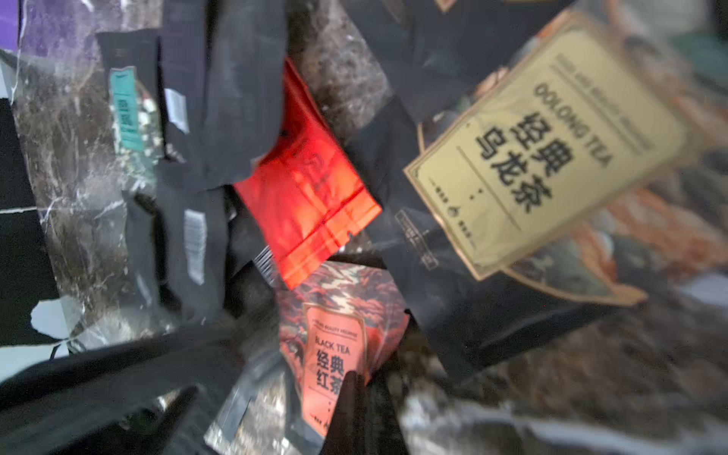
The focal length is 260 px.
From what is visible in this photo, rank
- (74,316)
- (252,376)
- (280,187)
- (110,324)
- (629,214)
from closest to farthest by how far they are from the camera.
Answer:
(629,214) → (280,187) → (252,376) → (110,324) → (74,316)

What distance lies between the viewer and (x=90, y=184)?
24.9 centimetres

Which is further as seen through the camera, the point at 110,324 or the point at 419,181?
the point at 110,324

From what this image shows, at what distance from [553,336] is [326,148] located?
0.087 metres

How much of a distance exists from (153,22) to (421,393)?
23.2cm

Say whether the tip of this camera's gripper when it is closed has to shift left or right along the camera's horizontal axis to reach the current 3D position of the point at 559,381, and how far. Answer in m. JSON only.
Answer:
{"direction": "right", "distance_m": 0.057}

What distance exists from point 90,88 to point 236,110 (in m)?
0.221

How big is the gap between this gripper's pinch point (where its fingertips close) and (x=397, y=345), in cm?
1.8

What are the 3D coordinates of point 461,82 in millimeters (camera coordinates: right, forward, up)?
(28, 70, 38)

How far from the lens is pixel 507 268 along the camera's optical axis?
74mm

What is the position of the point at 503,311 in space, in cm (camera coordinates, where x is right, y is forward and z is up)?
(4.3, 7.7, -2.2)

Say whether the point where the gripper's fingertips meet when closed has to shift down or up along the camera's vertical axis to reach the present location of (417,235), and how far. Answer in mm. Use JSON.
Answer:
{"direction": "up", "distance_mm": 50}

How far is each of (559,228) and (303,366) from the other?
12.0cm

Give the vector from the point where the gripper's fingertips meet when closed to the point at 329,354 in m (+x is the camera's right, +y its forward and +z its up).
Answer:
(-0.014, 0.021, -0.001)

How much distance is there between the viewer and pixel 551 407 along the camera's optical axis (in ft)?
0.249

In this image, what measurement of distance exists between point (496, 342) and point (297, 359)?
0.094 meters

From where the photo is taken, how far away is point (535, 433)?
0.080 meters

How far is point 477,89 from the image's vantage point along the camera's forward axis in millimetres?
69

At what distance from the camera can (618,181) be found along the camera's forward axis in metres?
0.060

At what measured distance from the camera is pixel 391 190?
8.8cm

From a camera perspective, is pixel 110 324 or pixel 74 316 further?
pixel 74 316

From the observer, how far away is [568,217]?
6.5cm

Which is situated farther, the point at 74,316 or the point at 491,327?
the point at 74,316

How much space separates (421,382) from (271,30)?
12.8 centimetres

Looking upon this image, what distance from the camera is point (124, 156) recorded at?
194mm

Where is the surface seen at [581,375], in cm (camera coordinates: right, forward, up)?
(6.2, 7.1, -3.7)

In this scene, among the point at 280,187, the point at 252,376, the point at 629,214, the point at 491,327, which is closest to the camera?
the point at 629,214
